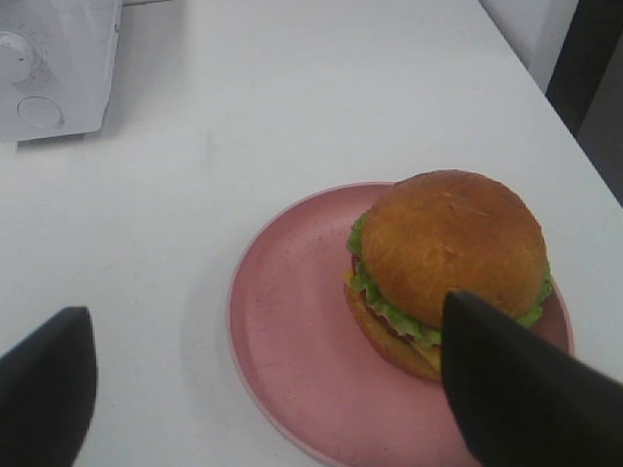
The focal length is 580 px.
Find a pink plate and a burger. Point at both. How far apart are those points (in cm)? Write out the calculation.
Pink plate: at (288, 336), depth ~ 38.4 cm
Burger: at (451, 261), depth ~ 31.2 cm
Offset in the image plane ~ 10.2 cm
Depth offset = 38.4 - 31.2 = 7.2 cm
Distance = sqrt(offset in the image plane**2 + depth offset**2) = sqrt(10.2**2 + 7.2**2) = 12.5 cm
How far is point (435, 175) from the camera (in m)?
0.354
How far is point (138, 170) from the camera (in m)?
0.512
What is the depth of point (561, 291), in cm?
40.1
